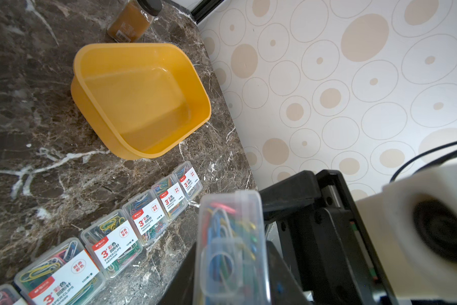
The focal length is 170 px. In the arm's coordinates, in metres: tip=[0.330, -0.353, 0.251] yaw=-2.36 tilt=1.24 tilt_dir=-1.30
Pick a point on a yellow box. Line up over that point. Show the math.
Yellow box: at (140, 97)
Spot straight below the gripper: (86, 251)
Gap right in the image ≈ 0.007 m
Gap up in the image ≈ 0.245 m
Image right, in the arm's axes = (cos(yaw), sin(yaw)) = (cos(-2.36), sin(-2.36)) = (-0.710, -0.704)
Image up, in the arm's axes = (-sin(yaw), cos(yaw)) = (0.704, -0.710)
Move = gap right · image right + gap up · image up = 0.007 · (-0.710, -0.704) + 0.245 · (0.704, -0.710) = (0.168, -0.179) m
New position = tip + move = (0.330, -0.353) + (0.168, -0.179) = (0.498, -0.532) m
Distance to move = √(0.168² + (-0.179)²) = 0.245 m
Already lined up (within 0.02 m)? 0.245 ≥ 0.02, so no
